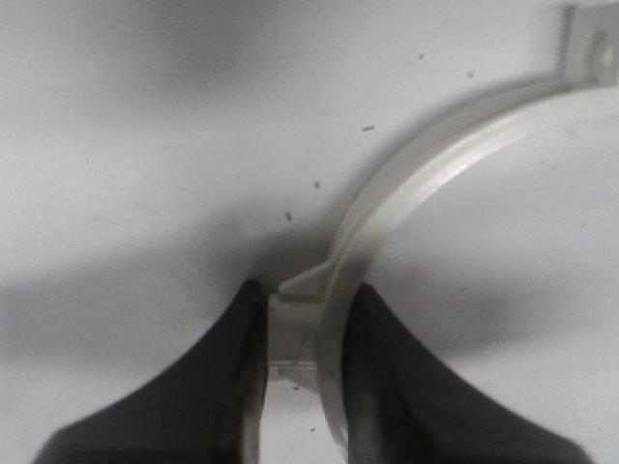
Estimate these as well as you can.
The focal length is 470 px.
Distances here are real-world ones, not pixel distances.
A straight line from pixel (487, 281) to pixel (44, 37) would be 4.9 inches long.
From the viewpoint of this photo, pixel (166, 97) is 4.2 inches away.
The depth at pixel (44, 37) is 4.0 inches.
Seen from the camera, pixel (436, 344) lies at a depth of 5.4 inches.
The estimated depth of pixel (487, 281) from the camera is 5.2 inches.
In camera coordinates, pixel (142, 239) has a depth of 4.6 inches.
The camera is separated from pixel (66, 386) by 5.0 inches.
